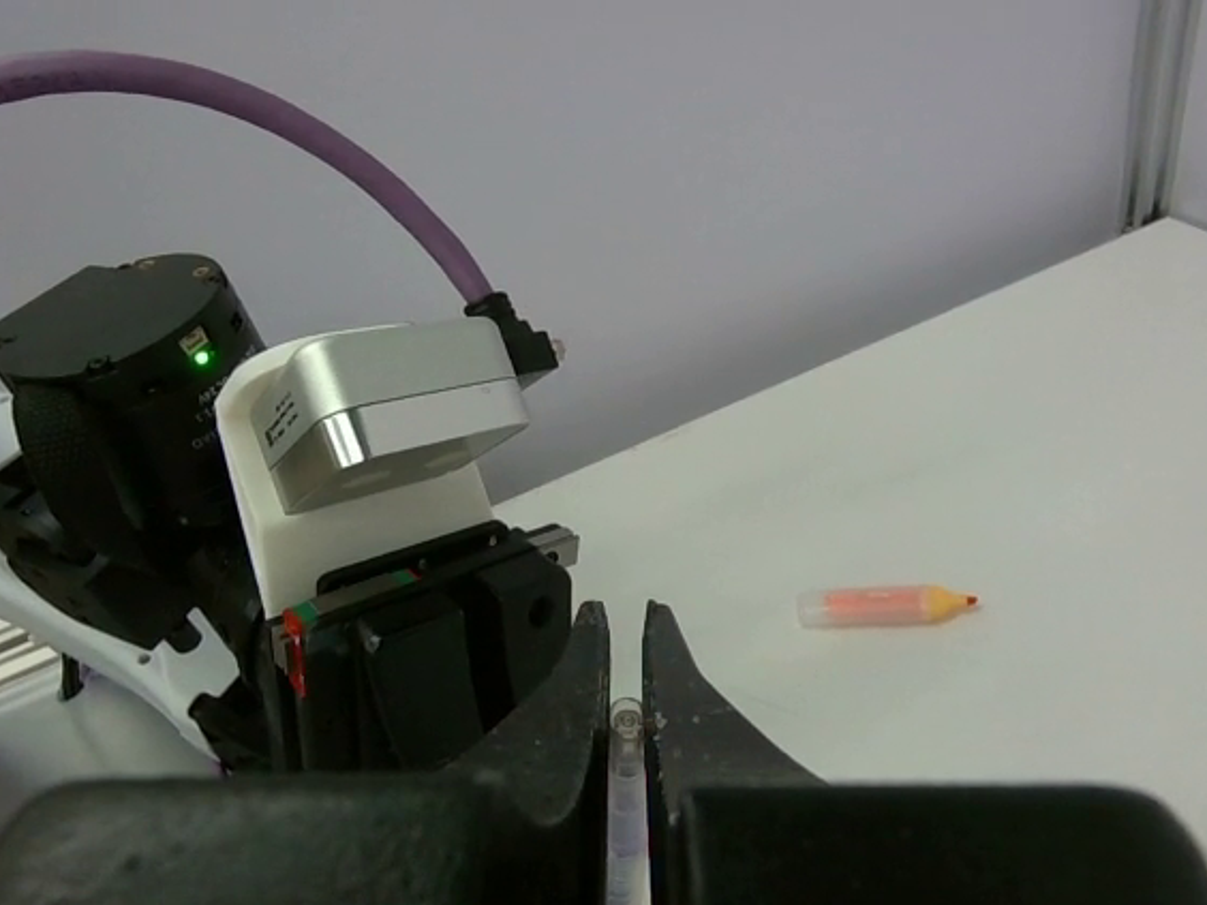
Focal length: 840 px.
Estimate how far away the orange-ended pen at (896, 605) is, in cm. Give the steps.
True size: about 10.2 cm
Opposite edges: (798, 610), (976, 602)
Size in the image = sqrt((976 - 798)^2 + (610 - 602)^2) = 178 px
Depth = focal length * true size / size in the image = 840 * 10.2 / 178 = 48.1 cm
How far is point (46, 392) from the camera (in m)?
0.193
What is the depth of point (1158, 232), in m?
0.716
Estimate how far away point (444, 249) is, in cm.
17.8
